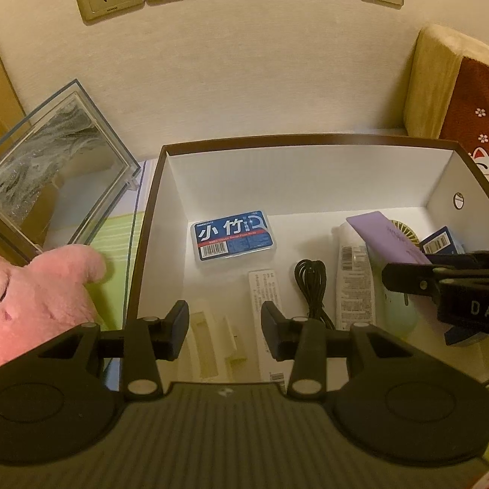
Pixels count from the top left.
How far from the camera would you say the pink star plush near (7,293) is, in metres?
I'd estimate 0.153 metres.
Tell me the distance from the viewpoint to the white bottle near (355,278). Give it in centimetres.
That's 26.3 centimetres.
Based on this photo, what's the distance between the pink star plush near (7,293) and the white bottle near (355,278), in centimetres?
~30.9 centimetres
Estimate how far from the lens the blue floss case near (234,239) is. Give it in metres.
I'd estimate 0.285 metres.
